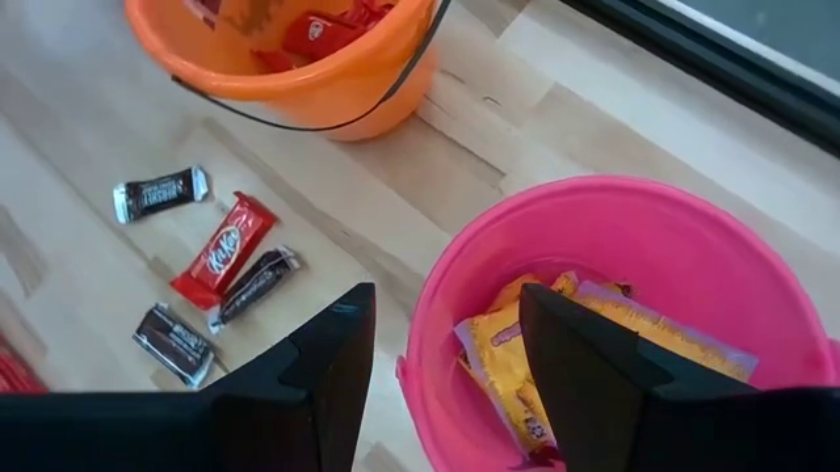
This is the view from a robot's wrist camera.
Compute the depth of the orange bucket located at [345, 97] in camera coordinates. 7.9 inches
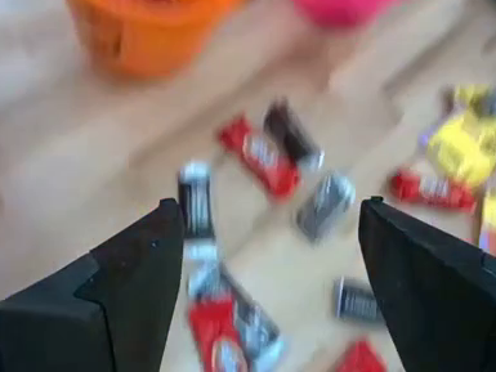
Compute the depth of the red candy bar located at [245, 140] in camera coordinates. 15.0 inches
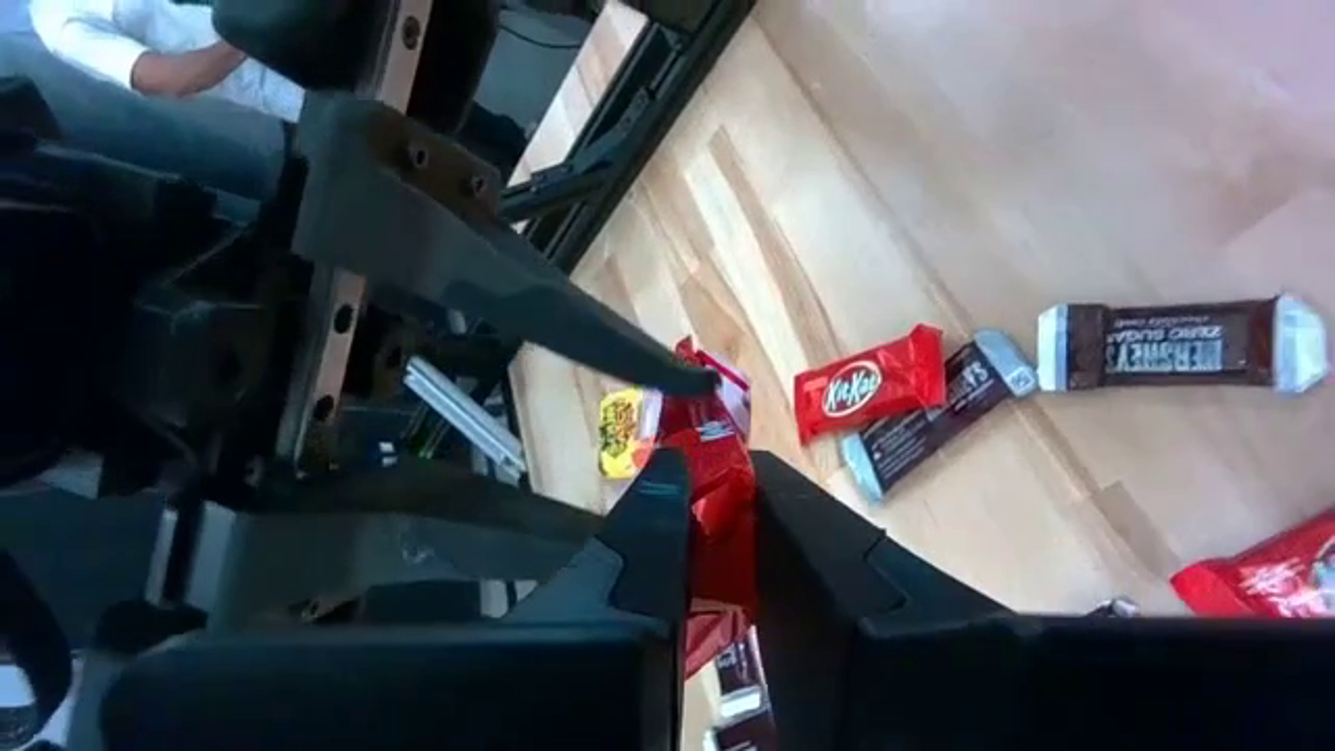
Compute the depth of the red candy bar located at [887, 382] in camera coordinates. 11.5 inches
